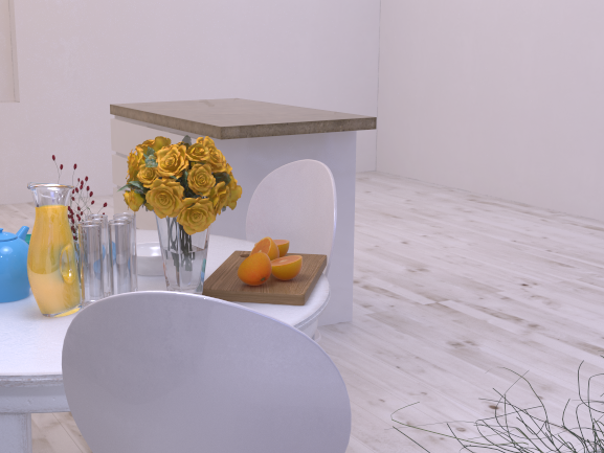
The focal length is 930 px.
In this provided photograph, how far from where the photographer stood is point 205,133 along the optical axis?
3.34 metres

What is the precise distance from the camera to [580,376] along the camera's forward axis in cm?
328

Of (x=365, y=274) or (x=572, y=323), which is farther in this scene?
(x=365, y=274)

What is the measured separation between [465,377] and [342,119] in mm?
1027

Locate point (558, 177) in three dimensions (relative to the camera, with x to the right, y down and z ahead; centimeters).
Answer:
(163, -31, 612)

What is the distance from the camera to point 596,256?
4963 mm

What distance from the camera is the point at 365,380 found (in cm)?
319

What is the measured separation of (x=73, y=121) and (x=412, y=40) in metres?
2.67

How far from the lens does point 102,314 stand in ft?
4.14

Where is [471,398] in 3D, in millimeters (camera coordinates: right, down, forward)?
(546, 557, 3062)

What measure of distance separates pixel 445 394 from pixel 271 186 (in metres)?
1.02

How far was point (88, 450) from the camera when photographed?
2.61 meters

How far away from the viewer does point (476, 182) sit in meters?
6.78

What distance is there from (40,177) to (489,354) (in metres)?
3.92

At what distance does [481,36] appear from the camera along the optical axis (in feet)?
21.6

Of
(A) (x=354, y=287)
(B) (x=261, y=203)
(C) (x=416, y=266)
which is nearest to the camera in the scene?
(B) (x=261, y=203)

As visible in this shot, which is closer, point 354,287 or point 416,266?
point 354,287

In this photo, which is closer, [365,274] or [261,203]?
[261,203]

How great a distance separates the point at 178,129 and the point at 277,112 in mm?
441

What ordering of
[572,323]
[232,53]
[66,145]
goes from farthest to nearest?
[232,53] → [66,145] → [572,323]

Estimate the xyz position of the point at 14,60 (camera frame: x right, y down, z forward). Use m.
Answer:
(-1.97, -1.14, 6.22)

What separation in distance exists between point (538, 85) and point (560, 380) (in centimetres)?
334

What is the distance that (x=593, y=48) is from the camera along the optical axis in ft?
19.0
